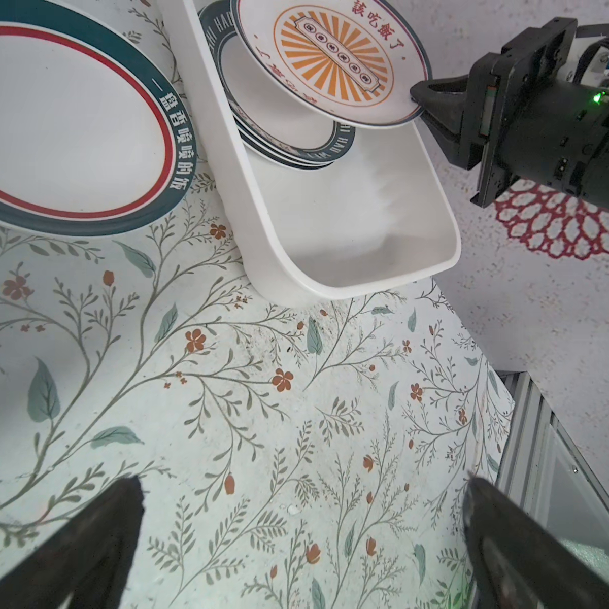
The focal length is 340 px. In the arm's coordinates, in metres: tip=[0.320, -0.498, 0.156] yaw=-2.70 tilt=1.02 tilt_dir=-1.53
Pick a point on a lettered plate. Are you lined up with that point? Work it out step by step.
Lettered plate: pixel (341, 52)
Going straight down, the gripper lands at: (172, 481)
Offset right in the image ≈ 0.069 m
Offset up in the image ≈ 0.319 m
Image right, in the arm's axes = (cos(yaw), sin(yaw)) = (cos(-2.70), sin(-2.70)) = (-0.904, -0.427)
Image up, in the arm's axes = (-sin(yaw), cos(yaw)) = (0.427, -0.904)
Move = offset right * image right + offset up * image up = 0.069 * (-0.904, -0.427) + 0.319 * (0.427, -0.904) = (0.074, -0.318) m
Goal = tip + move = (0.320, -0.498) + (0.074, -0.318) = (0.394, -0.816) m
Distance to move = sqrt(0.074^2 + (-0.318)^2) = 0.326 m
Lined up (within 0.02 m)? 0.326 >= 0.02, so no
